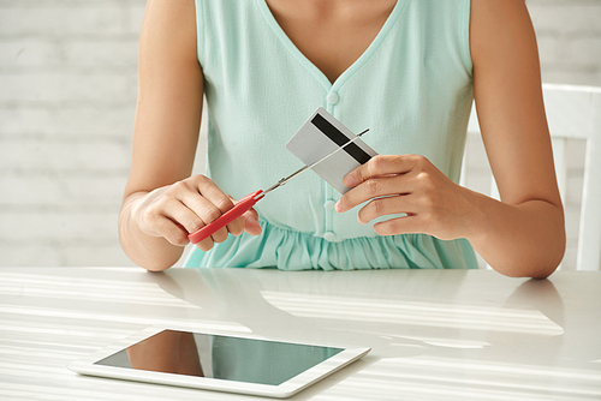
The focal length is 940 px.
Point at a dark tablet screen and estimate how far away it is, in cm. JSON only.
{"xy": [221, 357], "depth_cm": 75.5}
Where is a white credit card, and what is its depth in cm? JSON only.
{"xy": [327, 143], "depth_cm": 86.7}
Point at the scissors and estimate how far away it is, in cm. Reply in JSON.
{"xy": [253, 201], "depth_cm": 86.8}
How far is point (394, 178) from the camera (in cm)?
89.2
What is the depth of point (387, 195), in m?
0.899
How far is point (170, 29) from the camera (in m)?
1.120
